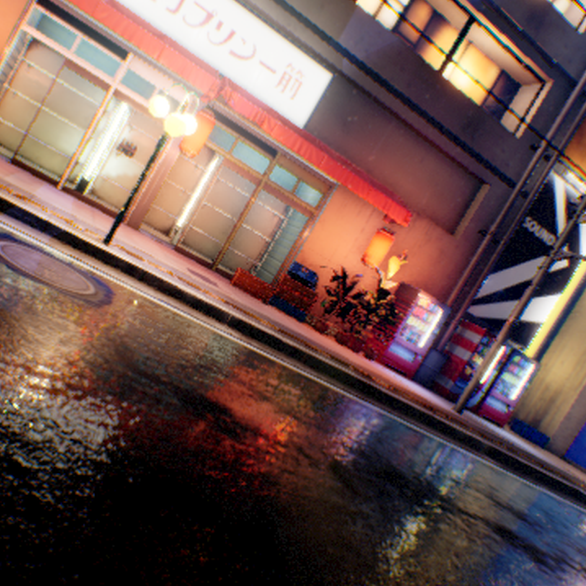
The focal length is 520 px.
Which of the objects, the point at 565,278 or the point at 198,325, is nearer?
the point at 198,325

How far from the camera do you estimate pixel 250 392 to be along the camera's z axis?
492 centimetres

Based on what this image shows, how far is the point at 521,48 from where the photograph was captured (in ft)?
44.1

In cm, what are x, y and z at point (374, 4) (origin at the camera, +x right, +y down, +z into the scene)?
(192, -705, 1277)

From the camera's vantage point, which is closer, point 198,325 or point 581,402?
point 198,325

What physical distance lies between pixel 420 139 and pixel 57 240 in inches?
389

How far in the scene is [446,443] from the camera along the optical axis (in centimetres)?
877

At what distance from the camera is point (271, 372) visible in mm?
6267

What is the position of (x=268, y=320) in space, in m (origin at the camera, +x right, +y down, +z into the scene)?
(-0.47, 0.47, 9.02)

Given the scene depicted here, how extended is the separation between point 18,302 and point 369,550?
2.85m

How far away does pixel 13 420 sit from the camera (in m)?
2.23

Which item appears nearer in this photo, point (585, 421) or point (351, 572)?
point (351, 572)

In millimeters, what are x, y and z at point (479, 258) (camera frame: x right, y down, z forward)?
(4723, -916, 14163)

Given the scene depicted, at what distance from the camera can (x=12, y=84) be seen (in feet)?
35.9

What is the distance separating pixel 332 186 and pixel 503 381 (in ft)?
25.2

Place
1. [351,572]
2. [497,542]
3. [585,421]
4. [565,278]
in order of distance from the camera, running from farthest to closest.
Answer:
[585,421], [565,278], [497,542], [351,572]

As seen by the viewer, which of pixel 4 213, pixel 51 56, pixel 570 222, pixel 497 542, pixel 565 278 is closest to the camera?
pixel 497 542

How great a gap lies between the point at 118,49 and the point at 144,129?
2.37 m

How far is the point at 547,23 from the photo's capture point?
13531mm

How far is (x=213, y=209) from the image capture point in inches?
529

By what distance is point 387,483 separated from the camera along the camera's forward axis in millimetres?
4689

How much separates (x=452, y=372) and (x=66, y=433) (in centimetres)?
1308

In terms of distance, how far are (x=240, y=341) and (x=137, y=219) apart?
5.38 meters
